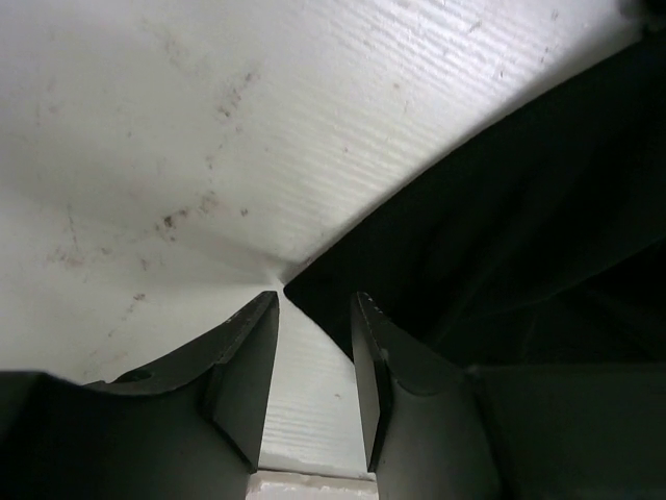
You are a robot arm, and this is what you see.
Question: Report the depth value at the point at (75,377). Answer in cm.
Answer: approximately 17 cm

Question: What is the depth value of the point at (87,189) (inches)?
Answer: approximately 5 in

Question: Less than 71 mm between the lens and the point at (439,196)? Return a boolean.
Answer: false

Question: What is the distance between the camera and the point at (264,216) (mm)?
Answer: approximately 150 mm

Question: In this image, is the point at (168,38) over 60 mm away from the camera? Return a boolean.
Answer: true

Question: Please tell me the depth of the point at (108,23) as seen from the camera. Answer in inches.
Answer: approximately 5 in

